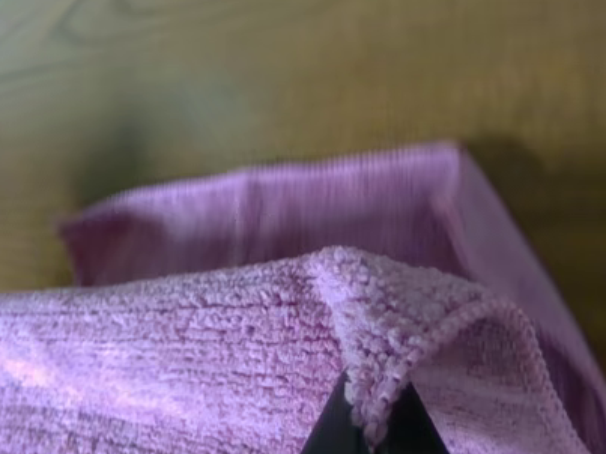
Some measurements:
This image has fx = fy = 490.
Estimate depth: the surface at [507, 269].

Approximately 15.4cm

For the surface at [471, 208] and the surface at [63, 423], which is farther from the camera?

The surface at [63, 423]

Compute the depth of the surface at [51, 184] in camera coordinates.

Approximately 38.1cm

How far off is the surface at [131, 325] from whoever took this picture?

Approximately 17.6cm

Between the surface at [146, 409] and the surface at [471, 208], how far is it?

Approximately 14.0cm

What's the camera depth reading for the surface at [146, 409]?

Approximately 18.8cm

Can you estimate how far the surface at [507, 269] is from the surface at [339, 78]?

Approximately 12.1cm

